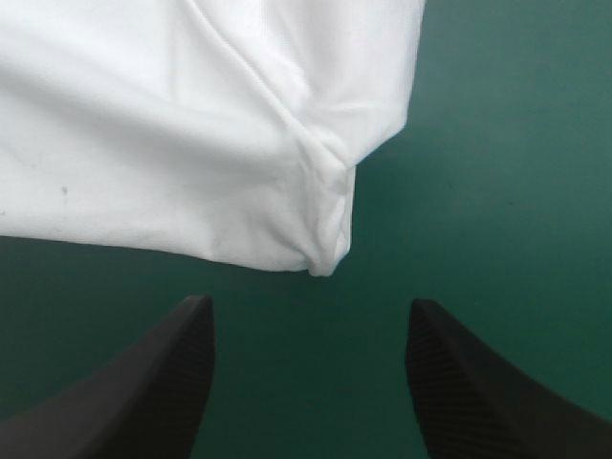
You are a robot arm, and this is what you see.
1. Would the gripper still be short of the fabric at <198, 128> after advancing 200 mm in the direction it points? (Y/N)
N
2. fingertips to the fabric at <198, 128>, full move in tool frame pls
The hand-frame displacement from the fingertips to the fabric at <198, 128> is 0.044 m to the left, 0.036 m up and 0.082 m forward.
